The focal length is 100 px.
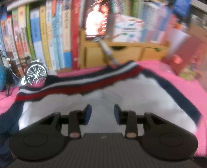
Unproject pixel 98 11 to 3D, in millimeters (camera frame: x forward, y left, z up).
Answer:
(234, 16, 221)

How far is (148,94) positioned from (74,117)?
0.17 metres

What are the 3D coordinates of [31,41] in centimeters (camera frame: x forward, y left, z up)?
(19.8, 20.5, 12.0)

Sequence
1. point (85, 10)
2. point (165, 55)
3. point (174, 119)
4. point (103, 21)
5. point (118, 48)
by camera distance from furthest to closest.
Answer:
point (165, 55) → point (118, 48) → point (103, 21) → point (85, 10) → point (174, 119)

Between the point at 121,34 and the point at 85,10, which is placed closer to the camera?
the point at 85,10

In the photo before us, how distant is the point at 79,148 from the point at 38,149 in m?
0.03

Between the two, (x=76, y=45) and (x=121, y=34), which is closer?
(x=76, y=45)

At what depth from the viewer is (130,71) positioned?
0.23 meters

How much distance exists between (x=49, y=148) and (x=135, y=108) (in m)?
0.17

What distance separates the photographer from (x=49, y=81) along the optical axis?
0.20 m

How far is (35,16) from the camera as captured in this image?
0.16m

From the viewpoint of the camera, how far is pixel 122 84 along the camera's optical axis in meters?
0.21

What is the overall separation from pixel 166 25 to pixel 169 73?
0.916 ft

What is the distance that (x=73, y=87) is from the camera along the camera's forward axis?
0.638 ft

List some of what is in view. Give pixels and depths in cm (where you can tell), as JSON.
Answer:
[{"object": "pink cover", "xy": [187, 87]}, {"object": "white garment", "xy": [110, 103]}, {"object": "small model bicycle", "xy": [30, 72], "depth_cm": 20.9}]

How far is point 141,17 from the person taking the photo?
309mm

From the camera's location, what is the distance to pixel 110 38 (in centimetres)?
28.9

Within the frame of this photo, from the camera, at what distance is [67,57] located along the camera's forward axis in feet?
0.93
